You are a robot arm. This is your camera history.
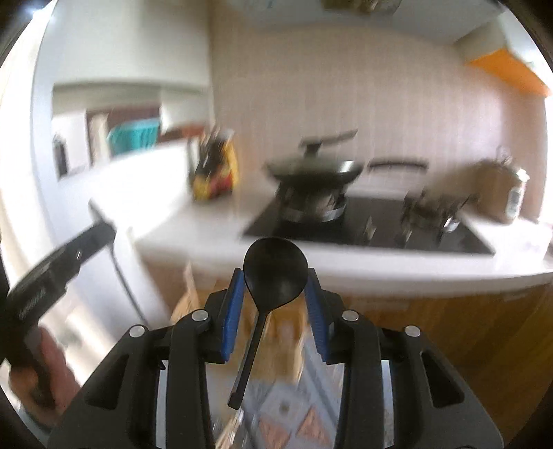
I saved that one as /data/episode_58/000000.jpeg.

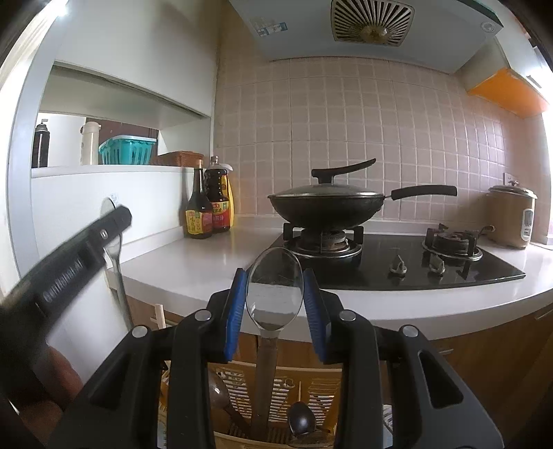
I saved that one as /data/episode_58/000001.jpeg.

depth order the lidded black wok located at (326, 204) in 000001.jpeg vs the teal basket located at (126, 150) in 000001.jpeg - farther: teal basket
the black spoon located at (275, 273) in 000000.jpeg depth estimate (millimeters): 121
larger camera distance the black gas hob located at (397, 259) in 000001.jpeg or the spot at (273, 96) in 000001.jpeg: spot at (273, 96) in 000001.jpeg
